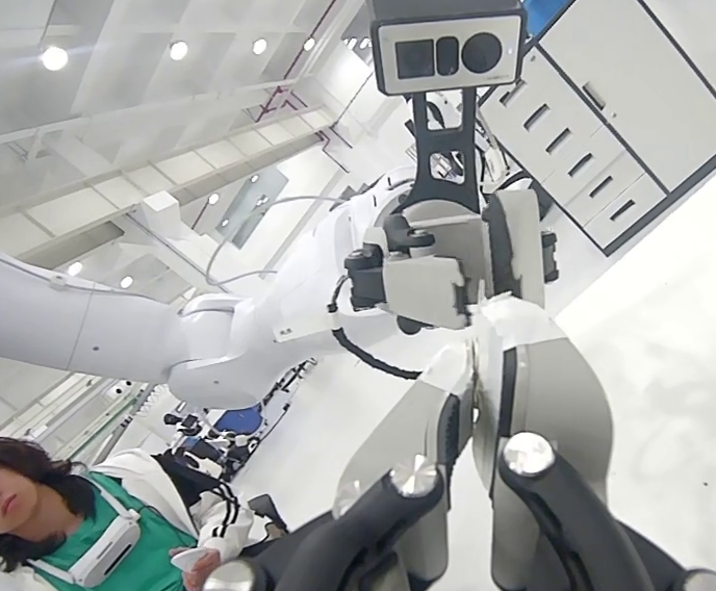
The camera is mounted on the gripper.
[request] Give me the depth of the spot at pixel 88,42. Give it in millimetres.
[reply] 3926
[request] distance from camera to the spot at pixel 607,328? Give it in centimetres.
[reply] 42.4
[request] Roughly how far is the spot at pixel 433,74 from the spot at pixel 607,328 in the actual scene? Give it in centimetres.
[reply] 29.6
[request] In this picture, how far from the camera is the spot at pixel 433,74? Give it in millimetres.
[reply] 241
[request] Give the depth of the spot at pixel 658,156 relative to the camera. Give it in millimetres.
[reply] 1710
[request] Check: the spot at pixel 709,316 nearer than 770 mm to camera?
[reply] yes
